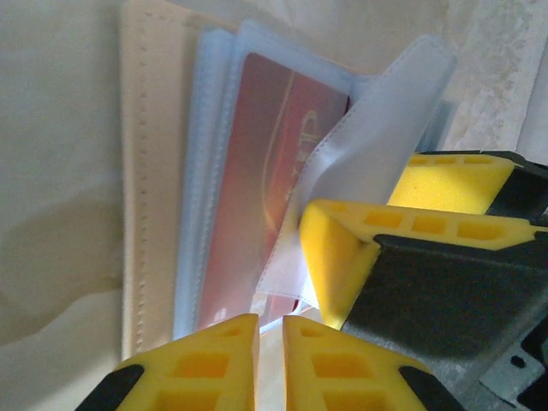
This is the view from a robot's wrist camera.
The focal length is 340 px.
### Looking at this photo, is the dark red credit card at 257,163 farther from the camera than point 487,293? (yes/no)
Yes.

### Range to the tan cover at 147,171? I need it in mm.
Estimated at 80 millimeters.

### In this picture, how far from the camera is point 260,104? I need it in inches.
Depth: 3.7 inches.

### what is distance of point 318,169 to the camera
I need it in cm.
About 12.0 centimeters.

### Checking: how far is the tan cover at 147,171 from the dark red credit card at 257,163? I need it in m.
Roughly 0.032 meters.

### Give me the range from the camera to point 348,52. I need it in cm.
Estimated at 13.0 centimeters.

